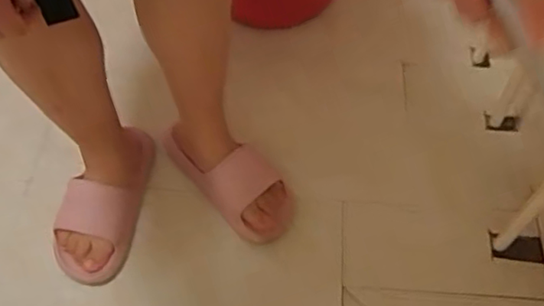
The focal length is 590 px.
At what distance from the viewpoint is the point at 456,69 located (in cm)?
109.1

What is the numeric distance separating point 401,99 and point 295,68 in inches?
8.18

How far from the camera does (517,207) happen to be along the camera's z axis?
91.5 centimetres

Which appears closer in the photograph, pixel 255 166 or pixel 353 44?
pixel 255 166

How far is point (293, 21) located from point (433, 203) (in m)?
0.40

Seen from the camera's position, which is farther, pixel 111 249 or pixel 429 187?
pixel 429 187

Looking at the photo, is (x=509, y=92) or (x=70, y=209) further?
(x=509, y=92)

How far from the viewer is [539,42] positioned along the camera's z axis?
30.4 centimetres

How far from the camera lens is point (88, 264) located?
2.761ft

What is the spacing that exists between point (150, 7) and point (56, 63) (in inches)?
4.96

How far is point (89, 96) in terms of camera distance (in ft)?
2.39

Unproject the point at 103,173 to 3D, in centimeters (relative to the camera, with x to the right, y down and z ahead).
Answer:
(-22.8, 2.8, 81.6)

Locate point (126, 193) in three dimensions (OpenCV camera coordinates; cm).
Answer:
(-21.3, 6.1, 88.0)

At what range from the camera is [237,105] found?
1053 millimetres

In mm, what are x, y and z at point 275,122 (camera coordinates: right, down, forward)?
(7, -54, 1049)

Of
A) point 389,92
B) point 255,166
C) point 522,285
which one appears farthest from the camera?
point 389,92

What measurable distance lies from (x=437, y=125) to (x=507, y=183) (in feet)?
0.53

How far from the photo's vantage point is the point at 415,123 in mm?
1050

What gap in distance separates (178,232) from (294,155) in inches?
9.66

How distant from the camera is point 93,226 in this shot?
848mm

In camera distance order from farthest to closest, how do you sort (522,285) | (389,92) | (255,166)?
(389,92)
(255,166)
(522,285)

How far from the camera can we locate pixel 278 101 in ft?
3.55

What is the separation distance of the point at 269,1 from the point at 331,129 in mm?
257
